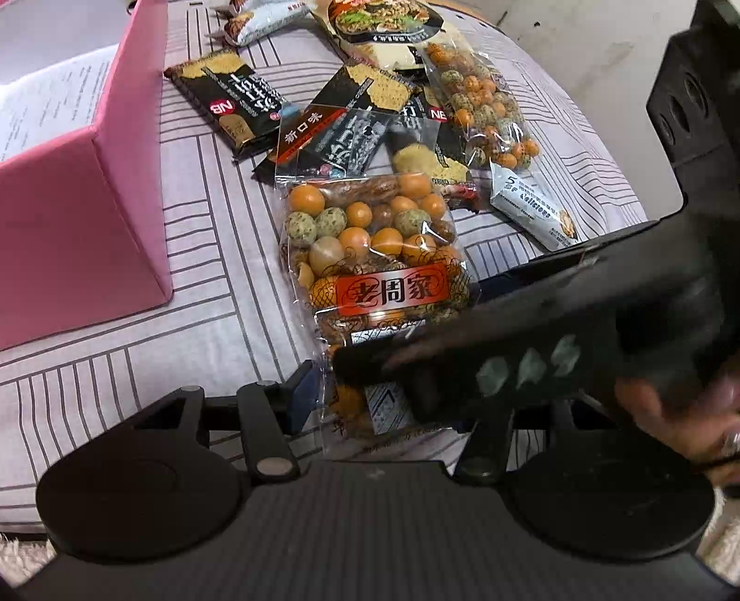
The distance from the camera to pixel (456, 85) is 234 millimeters.
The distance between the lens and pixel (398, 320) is 163 millimeters.
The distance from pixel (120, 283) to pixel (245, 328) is 64 millimeters.
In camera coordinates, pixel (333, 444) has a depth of 152 millimeters.
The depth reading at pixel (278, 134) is 195 millimeters.
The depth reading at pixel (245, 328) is 158 millimeters.
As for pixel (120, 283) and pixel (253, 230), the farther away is pixel (253, 230).
